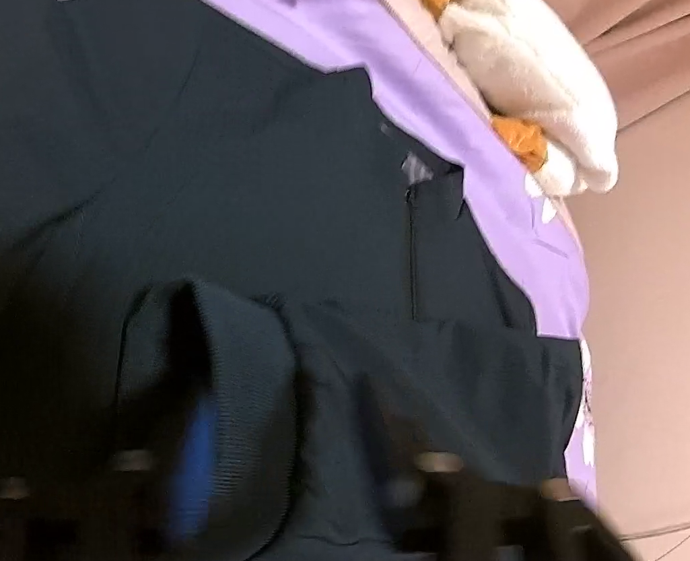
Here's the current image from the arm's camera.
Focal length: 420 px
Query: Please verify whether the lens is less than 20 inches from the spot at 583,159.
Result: no
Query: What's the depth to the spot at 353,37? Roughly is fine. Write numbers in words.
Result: fourteen inches
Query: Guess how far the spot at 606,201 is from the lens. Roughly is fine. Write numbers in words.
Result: forty-eight inches
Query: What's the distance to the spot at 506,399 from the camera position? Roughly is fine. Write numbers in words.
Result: eleven inches
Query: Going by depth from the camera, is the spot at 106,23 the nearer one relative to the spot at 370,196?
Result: yes
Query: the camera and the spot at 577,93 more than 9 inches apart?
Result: yes
